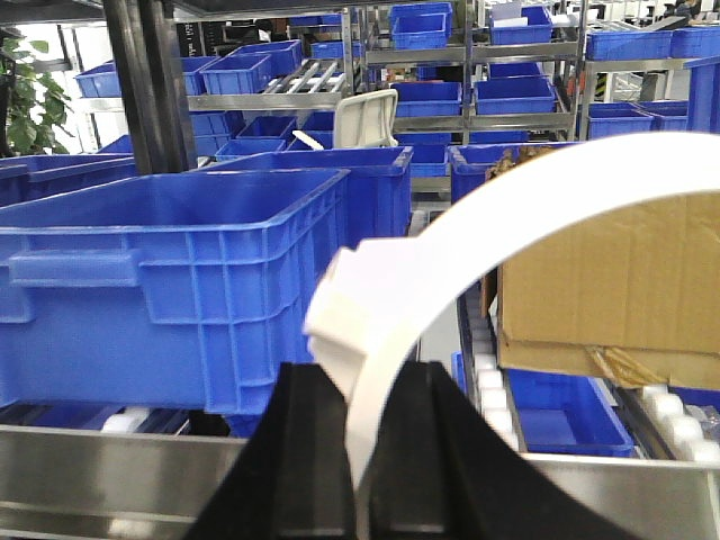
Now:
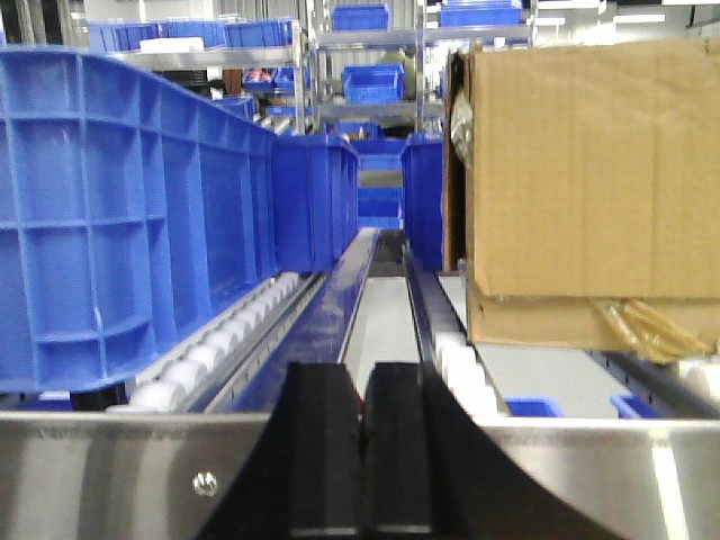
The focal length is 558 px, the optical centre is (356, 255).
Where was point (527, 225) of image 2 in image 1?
[540, 295]
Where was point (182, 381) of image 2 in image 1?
hidden
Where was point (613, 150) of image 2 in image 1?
[602, 249]
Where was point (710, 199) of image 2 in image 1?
[668, 285]
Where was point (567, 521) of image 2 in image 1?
on the gripper
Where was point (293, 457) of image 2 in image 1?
on the gripper
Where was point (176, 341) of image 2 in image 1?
hidden
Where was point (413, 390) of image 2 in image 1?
on the gripper
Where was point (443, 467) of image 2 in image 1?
on the gripper
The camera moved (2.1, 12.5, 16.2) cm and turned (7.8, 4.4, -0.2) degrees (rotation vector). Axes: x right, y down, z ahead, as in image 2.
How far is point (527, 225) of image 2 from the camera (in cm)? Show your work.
Match in image 1: (540, 295)
Lens distortion: small
Corrected for the turn = (540, 295) rotated by (-7.8, -4.4, 0.2) degrees = (496, 371)
Disparity in y = 371 - 225 = 146 px
Pixels from centre = 371 - 255 = 116 px
Depth = (focal length · move down - pixels from centre · move ahead) / disparity = (558 · 12.5 - 116 · 16.2) / 146 = (6975 - 1879.2) / 146 = 5095.8 / 146 = 34.9 cm
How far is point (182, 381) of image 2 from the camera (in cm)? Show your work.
Match in image 1: hidden, so can't triangulate
Depth by eye ≈ 31.9 cm
